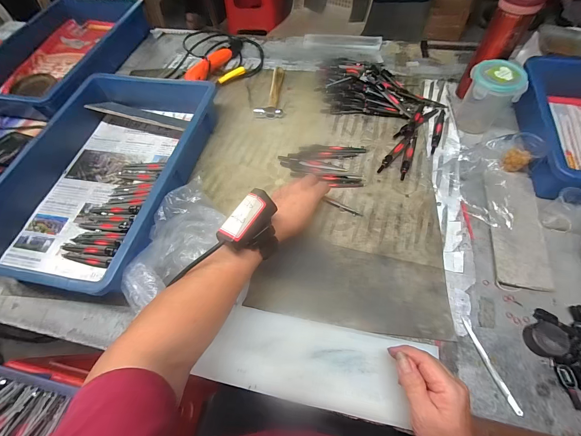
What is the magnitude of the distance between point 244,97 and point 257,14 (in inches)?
62.74

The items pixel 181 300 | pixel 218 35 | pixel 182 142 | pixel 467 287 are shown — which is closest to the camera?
pixel 181 300

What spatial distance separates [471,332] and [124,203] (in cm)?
57.3

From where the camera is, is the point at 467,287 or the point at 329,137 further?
the point at 329,137

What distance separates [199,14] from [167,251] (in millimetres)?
2205

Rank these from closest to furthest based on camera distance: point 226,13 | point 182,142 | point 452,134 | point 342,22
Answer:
point 182,142, point 452,134, point 342,22, point 226,13

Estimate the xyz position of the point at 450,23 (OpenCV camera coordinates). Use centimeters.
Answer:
(108.1, -131.5, 182.9)

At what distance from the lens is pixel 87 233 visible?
45.8cm

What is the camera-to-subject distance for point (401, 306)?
375mm

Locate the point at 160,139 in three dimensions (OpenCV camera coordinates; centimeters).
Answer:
(-27.4, -16.4, 56.8)

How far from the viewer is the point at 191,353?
0.823ft

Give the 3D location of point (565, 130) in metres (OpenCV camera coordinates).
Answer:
(0.523, -0.166, 0.515)

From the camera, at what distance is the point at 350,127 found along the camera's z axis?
56.0 cm

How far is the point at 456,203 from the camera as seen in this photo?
449mm

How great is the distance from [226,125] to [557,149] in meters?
0.581

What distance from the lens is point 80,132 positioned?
0.567 metres

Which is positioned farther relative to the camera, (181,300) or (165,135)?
(165,135)

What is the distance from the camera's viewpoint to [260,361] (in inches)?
13.57

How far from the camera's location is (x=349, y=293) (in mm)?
387

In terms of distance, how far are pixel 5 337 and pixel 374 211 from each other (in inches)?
53.18

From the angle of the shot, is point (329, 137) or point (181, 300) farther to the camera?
point (329, 137)

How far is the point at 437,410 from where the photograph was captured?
0.847 ft

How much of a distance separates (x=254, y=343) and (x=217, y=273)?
0.130 metres
